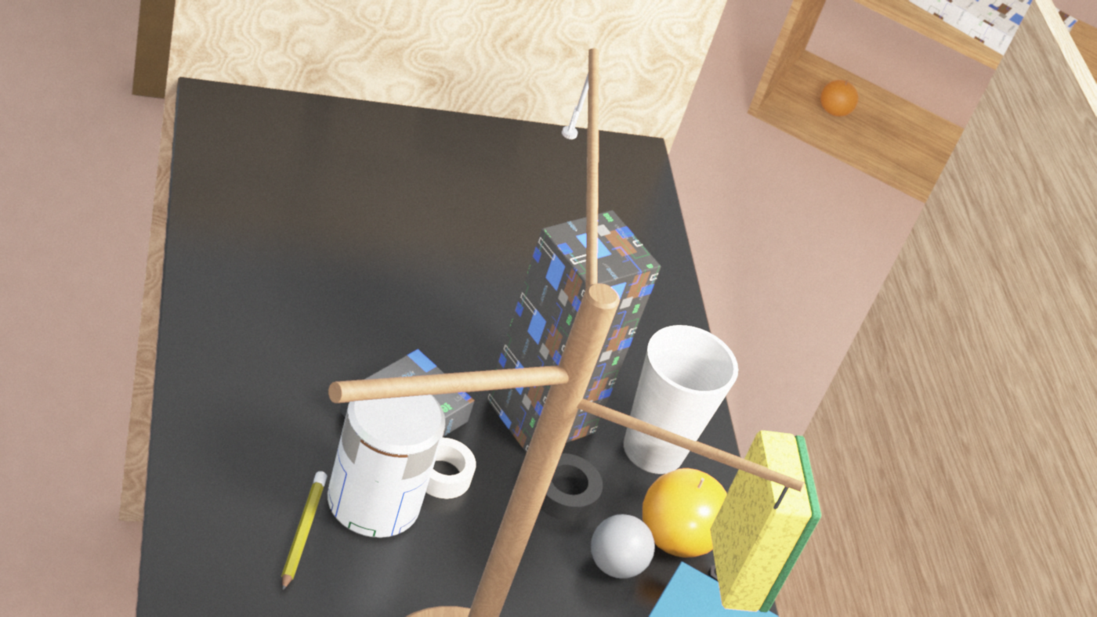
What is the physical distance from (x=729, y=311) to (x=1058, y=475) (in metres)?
1.14

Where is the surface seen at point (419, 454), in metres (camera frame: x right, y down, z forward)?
(-0.096, 0.109, 1.255)

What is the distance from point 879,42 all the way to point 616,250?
7.311 ft

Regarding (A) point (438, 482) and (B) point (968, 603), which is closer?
(A) point (438, 482)

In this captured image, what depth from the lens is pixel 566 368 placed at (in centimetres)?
99.3

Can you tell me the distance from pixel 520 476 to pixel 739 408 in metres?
1.52

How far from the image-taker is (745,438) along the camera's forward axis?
8.250 feet

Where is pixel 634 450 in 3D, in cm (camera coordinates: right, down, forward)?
(7.3, 12.1, 143.3)

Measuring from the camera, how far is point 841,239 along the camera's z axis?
2.91m

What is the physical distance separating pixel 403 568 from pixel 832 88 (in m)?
2.01

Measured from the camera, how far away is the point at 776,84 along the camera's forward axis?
3.16m

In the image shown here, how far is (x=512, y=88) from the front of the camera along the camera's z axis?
171.5cm

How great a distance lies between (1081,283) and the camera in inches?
62.61

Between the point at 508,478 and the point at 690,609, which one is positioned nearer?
the point at 690,609

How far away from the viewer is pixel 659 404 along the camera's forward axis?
54.25 inches

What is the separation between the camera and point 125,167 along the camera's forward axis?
102.59 inches
